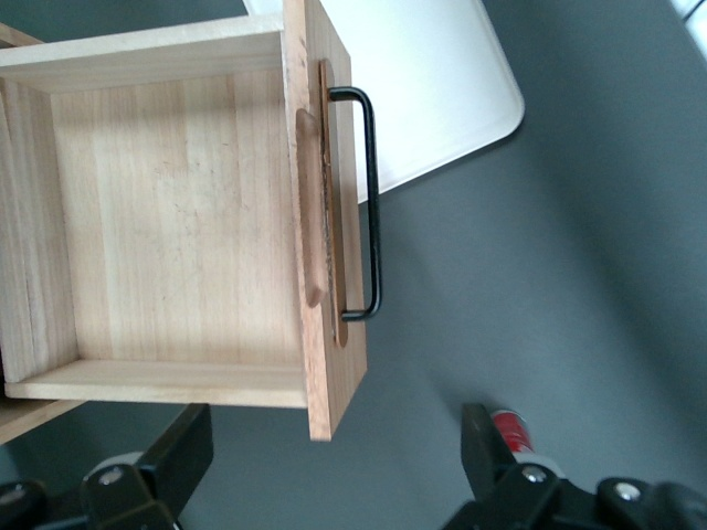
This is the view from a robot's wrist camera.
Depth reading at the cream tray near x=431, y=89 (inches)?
about 20.9 in
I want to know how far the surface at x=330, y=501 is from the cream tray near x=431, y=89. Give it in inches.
about 23.6 in
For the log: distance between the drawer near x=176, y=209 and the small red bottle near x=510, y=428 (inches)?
about 17.7 in
